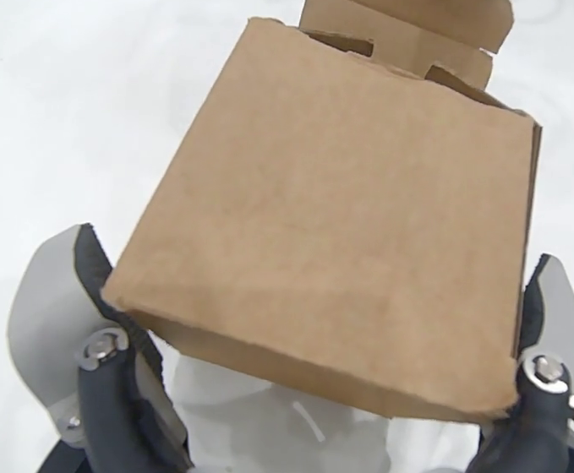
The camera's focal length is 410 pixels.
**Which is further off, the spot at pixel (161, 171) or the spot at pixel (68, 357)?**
spot at pixel (161, 171)

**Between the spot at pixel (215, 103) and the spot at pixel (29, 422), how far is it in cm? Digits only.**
12

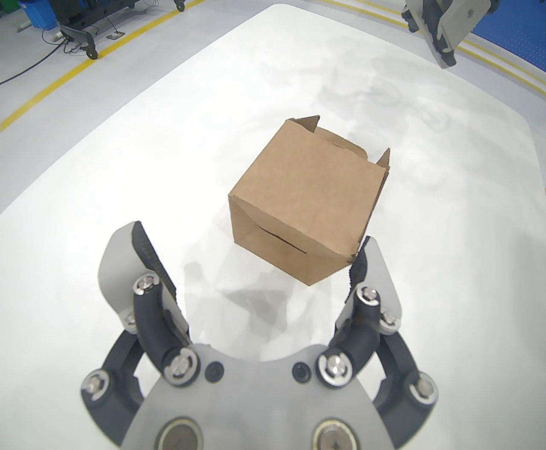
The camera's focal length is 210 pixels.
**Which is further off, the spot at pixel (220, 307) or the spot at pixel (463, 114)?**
spot at pixel (463, 114)

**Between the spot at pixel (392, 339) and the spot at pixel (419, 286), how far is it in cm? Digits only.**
16

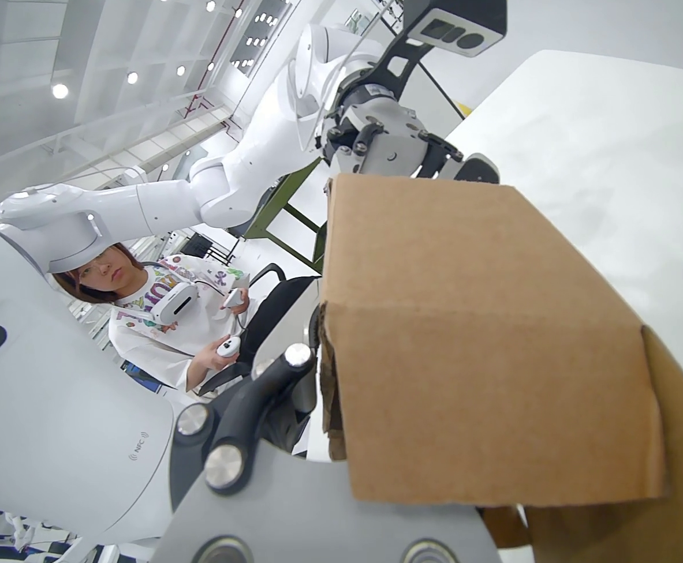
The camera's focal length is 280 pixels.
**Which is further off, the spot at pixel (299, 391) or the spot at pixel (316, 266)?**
spot at pixel (316, 266)

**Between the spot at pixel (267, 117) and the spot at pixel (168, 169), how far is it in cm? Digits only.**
699

